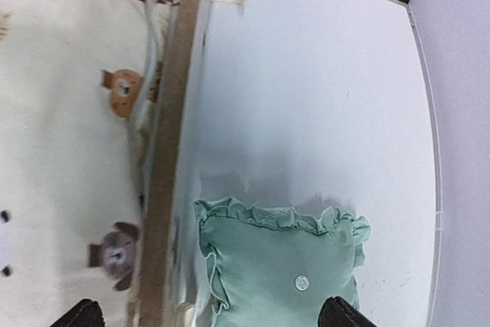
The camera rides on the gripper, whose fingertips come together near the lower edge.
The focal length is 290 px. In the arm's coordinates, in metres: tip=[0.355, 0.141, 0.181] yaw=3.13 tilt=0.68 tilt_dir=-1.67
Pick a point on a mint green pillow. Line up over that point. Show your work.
Mint green pillow: pixel (288, 295)
Where the gripper would land: (200, 268)
Error right in the picture: about 0.069 m
Error up in the picture: about -0.023 m
Picture right, in the arm's axes = (cos(yaw), sin(yaw)) = (cos(3.13), sin(3.13)) = (-1.000, 0.012)
Picture up, in the arm's axes = (-sin(yaw), cos(yaw)) = (-0.012, -1.000)
Move = error right * picture right + error up * picture up = 0.069 * (-1.000, 0.012) + (-0.023) * (-0.012, -1.000) = (-0.069, 0.024) m
New position = tip + move = (0.355, 0.141) + (-0.069, 0.024) = (0.286, 0.165) m
Length of the move = sqrt((-0.069)^2 + 0.024^2) = 0.073 m
Lined up before moving (within 0.02 m)? 0.073 >= 0.02, so no
